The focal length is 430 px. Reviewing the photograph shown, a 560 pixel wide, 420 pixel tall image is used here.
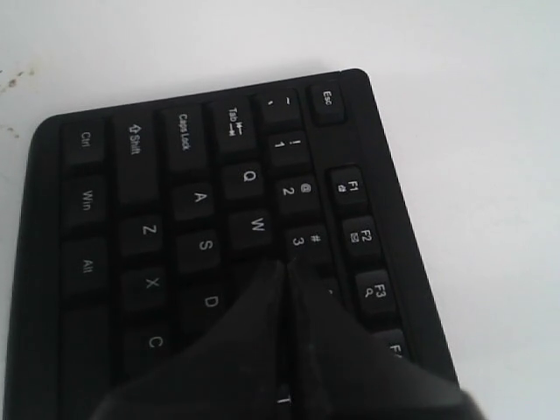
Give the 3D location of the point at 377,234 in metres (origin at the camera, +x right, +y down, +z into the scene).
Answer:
(0.035, 0.015, 0.154)

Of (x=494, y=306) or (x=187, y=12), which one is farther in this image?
(x=187, y=12)

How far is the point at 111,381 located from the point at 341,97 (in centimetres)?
13.0

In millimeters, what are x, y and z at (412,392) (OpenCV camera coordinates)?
(17, 25, 56)

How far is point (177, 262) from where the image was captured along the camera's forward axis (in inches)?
5.91

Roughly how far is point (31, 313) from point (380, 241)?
0.122 meters

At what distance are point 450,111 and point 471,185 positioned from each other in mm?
36

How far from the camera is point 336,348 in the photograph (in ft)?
0.234

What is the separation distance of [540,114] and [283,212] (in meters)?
0.129

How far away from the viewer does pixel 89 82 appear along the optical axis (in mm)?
199

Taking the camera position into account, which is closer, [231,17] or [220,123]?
[220,123]

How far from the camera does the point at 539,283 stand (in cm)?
17.0

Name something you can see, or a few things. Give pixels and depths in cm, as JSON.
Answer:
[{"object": "keyboard", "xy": [176, 201], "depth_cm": 15.7}]

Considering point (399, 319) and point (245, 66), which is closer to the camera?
point (399, 319)

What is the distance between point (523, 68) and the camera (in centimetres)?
20.4

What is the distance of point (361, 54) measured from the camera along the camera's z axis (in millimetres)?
205

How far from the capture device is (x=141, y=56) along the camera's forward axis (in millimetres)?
204

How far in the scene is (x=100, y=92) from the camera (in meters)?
0.197
